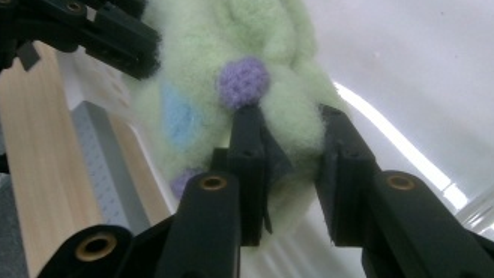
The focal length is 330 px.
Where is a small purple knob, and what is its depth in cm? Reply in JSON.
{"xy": [243, 81], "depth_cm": 9.1}
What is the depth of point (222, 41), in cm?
10.4
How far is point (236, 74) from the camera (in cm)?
9.2
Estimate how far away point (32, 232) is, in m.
0.246
